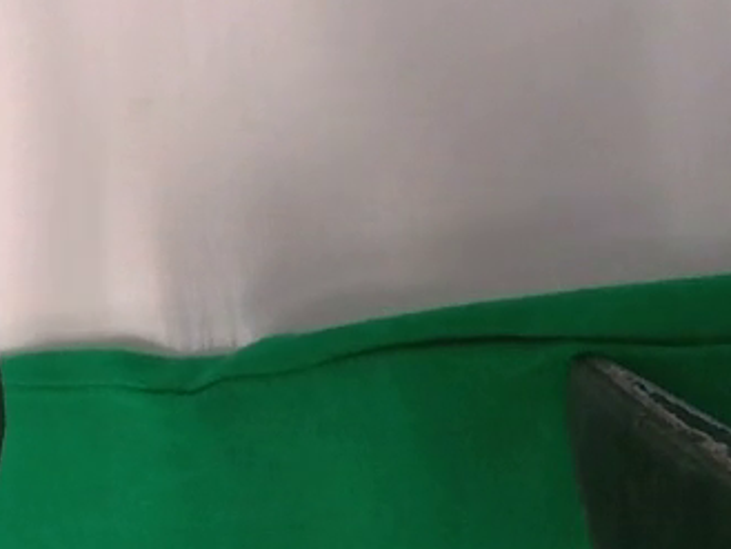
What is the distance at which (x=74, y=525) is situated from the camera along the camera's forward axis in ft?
0.63

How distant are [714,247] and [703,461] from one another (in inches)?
1.90

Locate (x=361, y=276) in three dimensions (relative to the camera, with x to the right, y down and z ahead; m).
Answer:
(-0.001, 0.000, 0.165)

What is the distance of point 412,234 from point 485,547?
0.05m

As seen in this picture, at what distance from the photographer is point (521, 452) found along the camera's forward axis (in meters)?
0.15

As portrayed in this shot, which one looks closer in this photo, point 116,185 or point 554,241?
point 554,241

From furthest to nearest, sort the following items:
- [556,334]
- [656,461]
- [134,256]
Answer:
[134,256]
[556,334]
[656,461]

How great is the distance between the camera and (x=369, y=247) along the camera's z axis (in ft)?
0.54

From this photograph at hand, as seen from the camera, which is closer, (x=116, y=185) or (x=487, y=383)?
(x=487, y=383)

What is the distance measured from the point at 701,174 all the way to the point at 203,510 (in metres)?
0.11

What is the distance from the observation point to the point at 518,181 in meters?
0.15

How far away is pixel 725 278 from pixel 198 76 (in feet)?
0.31

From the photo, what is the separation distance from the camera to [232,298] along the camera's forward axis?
0.17m

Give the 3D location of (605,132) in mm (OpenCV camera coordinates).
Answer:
(36, -22, 148)

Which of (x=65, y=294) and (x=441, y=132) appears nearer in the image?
(x=441, y=132)

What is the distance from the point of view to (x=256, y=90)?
0.555 feet

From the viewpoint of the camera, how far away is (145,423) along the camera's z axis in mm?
182

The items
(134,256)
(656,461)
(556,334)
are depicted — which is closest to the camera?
(656,461)

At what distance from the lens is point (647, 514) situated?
0.12 meters

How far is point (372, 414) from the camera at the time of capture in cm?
16.5

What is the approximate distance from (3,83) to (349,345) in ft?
0.30

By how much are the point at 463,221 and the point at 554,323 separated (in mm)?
22

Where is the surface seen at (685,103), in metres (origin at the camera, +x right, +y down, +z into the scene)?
(0.047, -0.025, 0.143)
